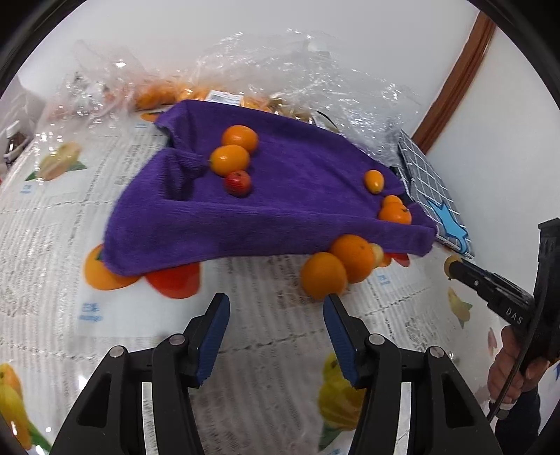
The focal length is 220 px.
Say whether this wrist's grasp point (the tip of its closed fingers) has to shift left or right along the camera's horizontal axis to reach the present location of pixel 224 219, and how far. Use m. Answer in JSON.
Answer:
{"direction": "left", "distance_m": 0.031}

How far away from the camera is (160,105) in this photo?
267 mm

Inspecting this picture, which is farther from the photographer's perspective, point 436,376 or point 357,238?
point 357,238

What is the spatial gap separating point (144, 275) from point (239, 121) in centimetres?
23.4

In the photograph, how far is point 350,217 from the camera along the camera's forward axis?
0.558 ft

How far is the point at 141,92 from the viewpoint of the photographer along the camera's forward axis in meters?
0.208

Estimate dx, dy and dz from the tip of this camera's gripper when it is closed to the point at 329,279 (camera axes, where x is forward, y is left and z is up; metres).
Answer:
(0.008, -0.036, 0.010)

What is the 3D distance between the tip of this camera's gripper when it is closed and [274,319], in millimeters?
16

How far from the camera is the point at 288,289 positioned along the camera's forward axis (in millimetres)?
152

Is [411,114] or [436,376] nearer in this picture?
[436,376]

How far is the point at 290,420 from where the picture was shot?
92 mm

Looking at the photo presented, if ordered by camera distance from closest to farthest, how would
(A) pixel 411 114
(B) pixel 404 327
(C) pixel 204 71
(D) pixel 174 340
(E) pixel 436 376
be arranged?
(E) pixel 436 376
(D) pixel 174 340
(B) pixel 404 327
(C) pixel 204 71
(A) pixel 411 114

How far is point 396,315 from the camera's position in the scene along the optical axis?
0.566ft

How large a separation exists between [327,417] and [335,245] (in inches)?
5.01

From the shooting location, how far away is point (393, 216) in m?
0.224

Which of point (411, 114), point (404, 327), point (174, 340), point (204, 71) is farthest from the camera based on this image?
point (411, 114)

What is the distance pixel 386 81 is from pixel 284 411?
439 mm

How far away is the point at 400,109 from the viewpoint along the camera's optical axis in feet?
0.955

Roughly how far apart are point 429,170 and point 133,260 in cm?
61.3

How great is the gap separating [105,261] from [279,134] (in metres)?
0.274

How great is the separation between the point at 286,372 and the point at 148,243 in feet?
0.373

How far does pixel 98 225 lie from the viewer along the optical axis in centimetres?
11.9

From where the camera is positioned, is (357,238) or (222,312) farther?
(357,238)

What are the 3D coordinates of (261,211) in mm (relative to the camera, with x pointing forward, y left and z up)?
(136, 9, 19)

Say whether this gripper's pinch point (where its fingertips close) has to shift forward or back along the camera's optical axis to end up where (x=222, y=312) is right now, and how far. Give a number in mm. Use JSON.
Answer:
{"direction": "back", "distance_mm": 29}

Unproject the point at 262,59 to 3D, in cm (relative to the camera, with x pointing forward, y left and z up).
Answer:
(28.8, 2.4, 33.5)

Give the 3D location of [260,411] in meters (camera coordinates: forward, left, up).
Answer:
(0.092, 0.009, -0.093)
